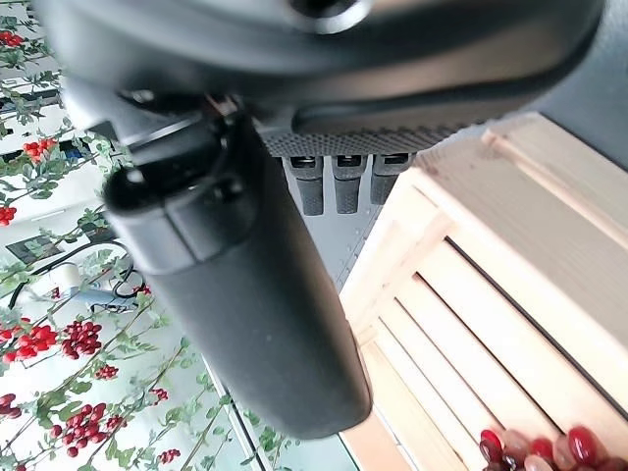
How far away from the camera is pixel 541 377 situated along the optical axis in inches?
10.12

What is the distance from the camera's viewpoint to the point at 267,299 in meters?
0.065

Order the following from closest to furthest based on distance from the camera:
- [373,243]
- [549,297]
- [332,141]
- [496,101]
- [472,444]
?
[496,101], [332,141], [549,297], [373,243], [472,444]

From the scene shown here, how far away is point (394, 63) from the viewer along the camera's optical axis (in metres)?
0.045

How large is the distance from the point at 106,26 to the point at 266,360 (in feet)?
0.225

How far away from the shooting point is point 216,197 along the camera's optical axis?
0.055 metres

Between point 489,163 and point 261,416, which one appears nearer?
point 261,416

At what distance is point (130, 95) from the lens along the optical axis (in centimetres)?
5.0

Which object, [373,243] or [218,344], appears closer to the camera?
[218,344]

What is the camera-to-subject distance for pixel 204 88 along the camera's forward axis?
0.051 m

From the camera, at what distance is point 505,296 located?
257 millimetres

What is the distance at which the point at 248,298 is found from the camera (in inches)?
2.50

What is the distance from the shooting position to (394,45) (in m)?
0.043

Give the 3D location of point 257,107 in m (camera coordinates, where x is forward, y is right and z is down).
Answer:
(0.058, -0.010, -0.028)

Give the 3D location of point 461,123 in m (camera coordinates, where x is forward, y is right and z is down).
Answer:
(0.060, 0.031, -0.026)

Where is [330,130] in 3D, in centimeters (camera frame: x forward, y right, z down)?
(6.7, 0.4, -2.7)

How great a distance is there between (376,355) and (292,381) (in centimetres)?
42.0

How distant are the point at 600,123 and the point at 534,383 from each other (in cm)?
21.7

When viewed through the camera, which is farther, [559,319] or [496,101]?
[559,319]

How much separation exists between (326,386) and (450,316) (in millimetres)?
276

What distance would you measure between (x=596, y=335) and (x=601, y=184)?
0.329 ft

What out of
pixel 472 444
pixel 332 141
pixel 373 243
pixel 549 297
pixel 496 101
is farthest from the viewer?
pixel 472 444

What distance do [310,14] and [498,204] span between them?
0.171 meters
